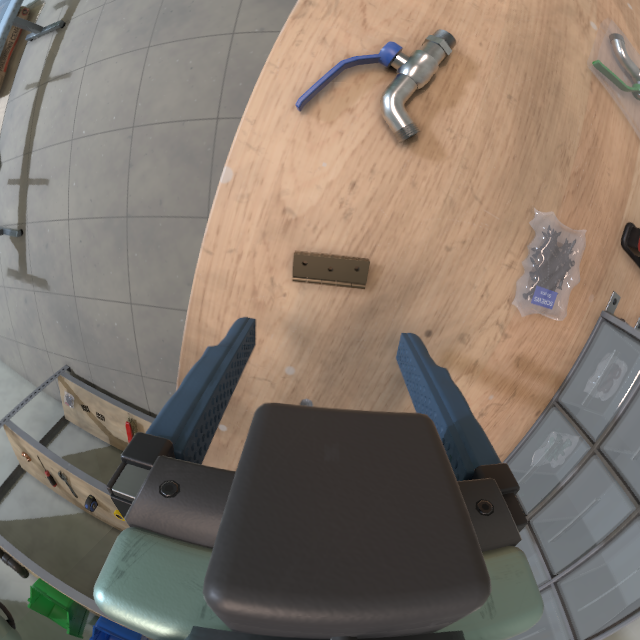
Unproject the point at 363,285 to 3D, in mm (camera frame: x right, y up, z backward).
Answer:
(37, 30, -258)

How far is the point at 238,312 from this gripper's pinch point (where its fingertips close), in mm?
136

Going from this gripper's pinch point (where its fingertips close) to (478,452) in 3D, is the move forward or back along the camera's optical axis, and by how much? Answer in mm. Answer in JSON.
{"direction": "back", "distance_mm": 89}

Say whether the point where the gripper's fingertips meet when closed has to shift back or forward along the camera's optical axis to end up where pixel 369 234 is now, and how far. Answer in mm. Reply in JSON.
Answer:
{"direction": "forward", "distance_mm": 79}

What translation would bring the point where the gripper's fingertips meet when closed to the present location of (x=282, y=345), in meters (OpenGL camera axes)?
(-0.040, -0.014, -0.120)

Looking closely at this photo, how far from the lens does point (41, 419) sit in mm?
1312

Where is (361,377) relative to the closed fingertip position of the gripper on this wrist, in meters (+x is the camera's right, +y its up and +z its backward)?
(0.037, -0.047, -0.131)

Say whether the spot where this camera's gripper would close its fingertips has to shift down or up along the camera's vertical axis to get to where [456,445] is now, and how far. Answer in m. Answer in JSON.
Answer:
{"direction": "down", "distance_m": 0.029}

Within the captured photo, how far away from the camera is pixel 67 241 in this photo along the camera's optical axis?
1107 mm

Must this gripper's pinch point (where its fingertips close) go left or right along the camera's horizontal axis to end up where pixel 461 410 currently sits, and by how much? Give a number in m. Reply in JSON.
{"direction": "right", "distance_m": 0.048}

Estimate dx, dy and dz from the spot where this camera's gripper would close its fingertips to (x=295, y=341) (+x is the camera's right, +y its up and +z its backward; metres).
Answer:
(-0.028, -0.010, -0.118)

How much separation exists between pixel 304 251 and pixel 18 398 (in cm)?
241.4

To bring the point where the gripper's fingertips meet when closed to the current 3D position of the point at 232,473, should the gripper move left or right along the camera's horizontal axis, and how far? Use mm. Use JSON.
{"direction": "left", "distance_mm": 23}

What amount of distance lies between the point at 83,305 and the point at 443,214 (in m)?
1.660

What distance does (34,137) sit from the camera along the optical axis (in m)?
0.881

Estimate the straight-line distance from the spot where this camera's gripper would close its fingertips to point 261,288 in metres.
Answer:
0.121

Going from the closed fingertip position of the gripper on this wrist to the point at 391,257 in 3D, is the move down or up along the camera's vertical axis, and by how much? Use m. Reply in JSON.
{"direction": "up", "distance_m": 0.065}

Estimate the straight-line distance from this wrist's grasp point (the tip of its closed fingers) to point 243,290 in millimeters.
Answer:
130

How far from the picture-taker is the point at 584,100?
0.569ft

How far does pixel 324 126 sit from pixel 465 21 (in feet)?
0.618
